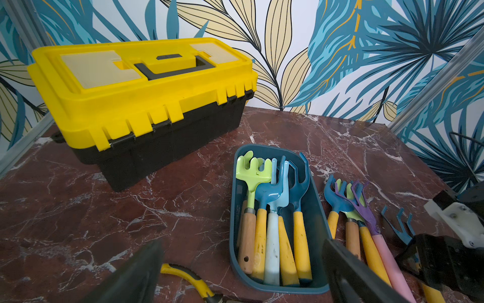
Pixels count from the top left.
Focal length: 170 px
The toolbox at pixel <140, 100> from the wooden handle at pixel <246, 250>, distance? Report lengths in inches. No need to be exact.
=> roughly 10 in
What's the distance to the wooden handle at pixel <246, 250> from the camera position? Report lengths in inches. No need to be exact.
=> roughly 10 in
